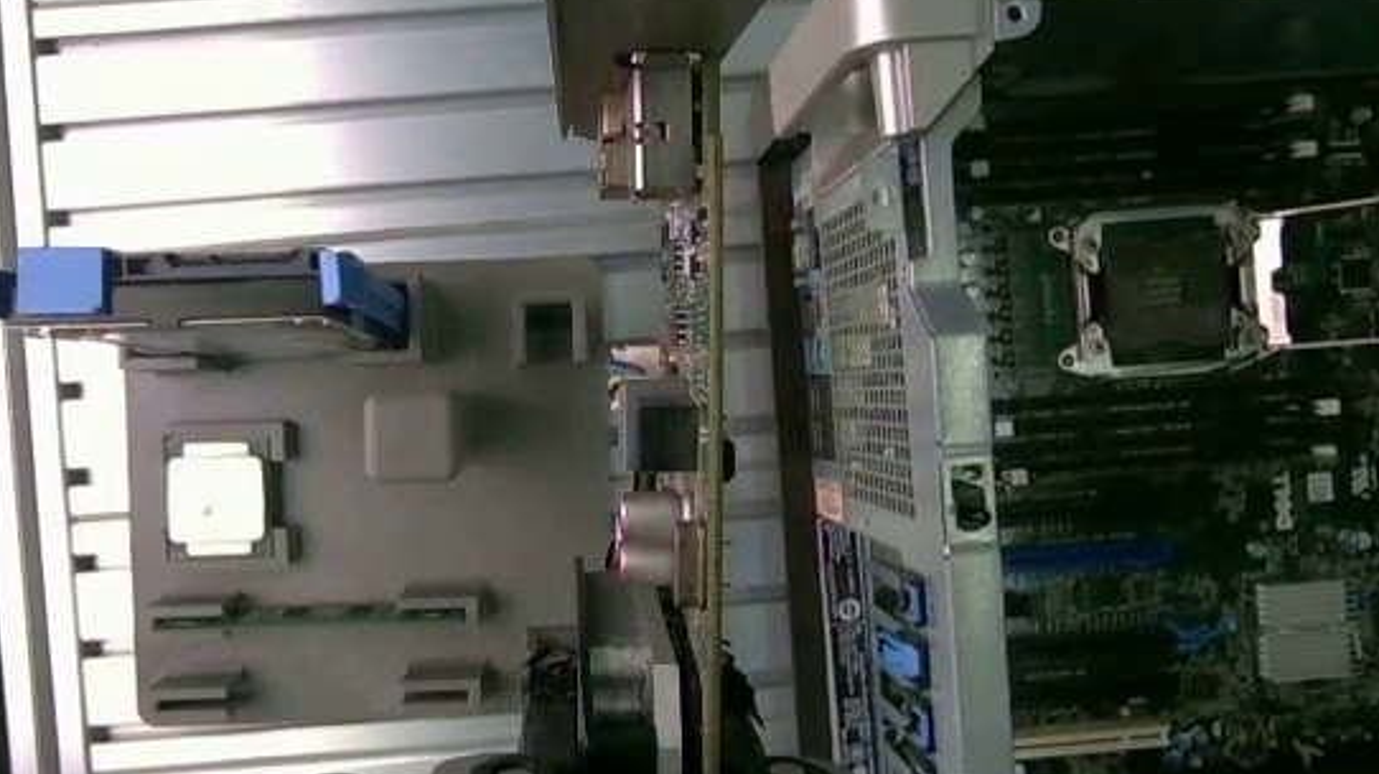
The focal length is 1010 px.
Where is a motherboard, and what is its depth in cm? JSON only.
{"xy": [1184, 250], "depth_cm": 45.0}
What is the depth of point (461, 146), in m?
0.465
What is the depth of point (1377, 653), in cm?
45.4
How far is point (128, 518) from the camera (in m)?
0.455
